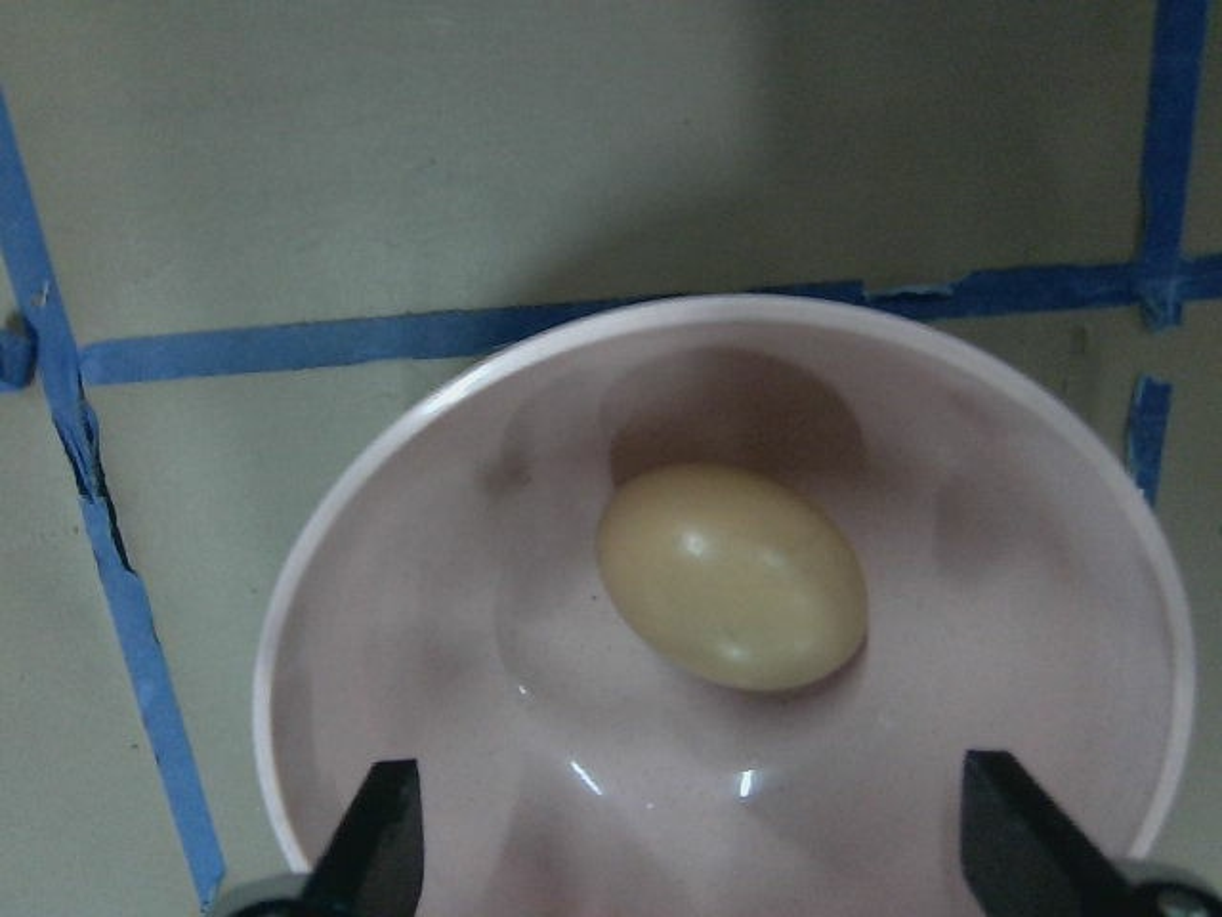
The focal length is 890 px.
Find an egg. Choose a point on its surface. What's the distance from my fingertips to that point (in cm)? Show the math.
Where the fingertips would meet: at (684, 779), depth ≈ 16.0 cm
Egg: at (732, 574), depth ≈ 16.8 cm
Ahead = object depth − fingertip depth = 16.8 − 16.0 = 0.8 cm
Right of the fingertips ≈ 1.0 cm
Down from the fingertips ≈ -3.6 cm
Total distance = √(ahead² + right² + down²) = √(0.8² + 1.0² + (-3.6)²) = 3.8 cm
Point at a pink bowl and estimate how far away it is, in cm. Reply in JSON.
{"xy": [443, 629], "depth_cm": 19.0}
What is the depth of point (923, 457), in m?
0.176
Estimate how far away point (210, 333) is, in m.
0.191
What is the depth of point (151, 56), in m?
0.174
